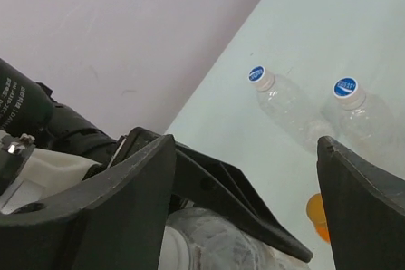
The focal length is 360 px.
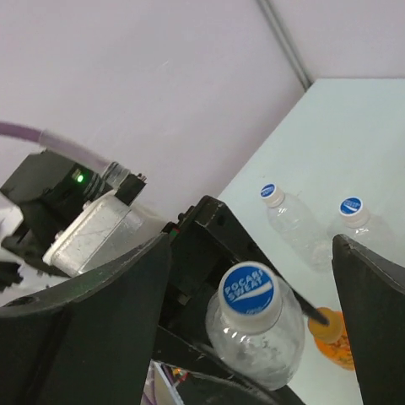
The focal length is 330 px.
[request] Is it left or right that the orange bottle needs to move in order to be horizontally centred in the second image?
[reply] Left
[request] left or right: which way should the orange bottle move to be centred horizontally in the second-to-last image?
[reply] Left
